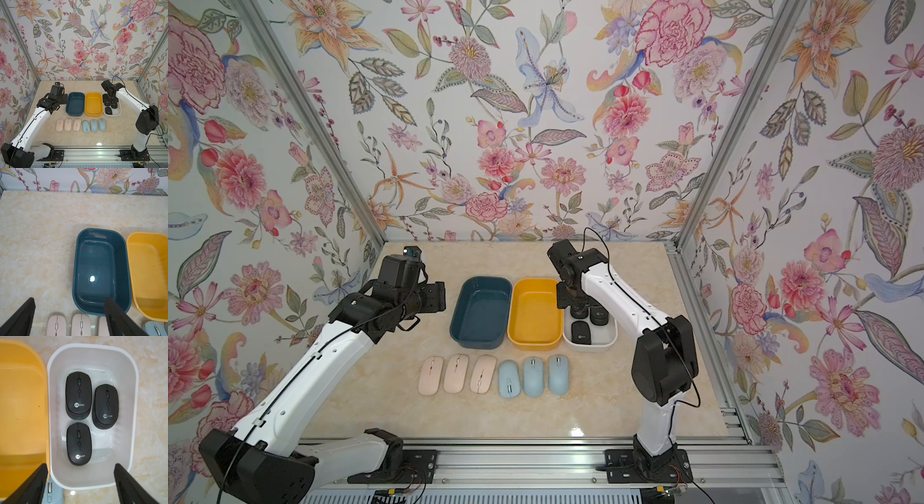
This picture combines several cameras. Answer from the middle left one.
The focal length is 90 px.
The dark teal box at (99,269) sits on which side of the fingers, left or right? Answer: right
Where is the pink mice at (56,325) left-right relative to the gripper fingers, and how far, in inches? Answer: left 1.6 in
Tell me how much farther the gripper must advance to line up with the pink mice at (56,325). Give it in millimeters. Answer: about 89 mm
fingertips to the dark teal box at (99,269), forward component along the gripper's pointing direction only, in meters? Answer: about 0.214 m
